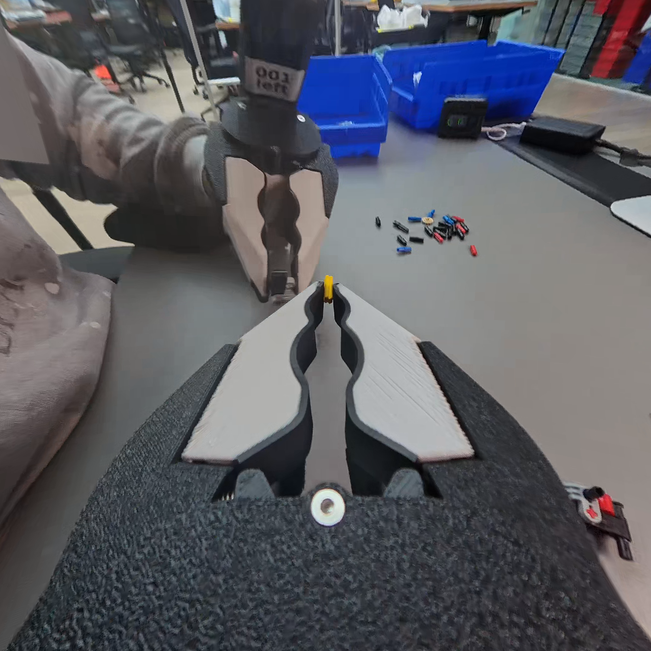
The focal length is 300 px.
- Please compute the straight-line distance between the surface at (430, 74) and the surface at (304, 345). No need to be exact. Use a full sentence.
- Measured point to point, the surface at (430, 74) and the surface at (304, 345) are 64 cm apart.
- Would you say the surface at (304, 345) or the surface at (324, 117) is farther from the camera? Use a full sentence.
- When the surface at (304, 345) and the surface at (324, 117) are compared by camera distance, the farther is the surface at (324, 117).
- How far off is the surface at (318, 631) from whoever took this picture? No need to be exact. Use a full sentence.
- Measured from the camera, the surface at (318, 631) is 4 cm away.
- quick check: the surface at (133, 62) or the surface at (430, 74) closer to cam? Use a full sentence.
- Out of the surface at (133, 62) and the surface at (430, 74), closest to the camera is the surface at (430, 74).
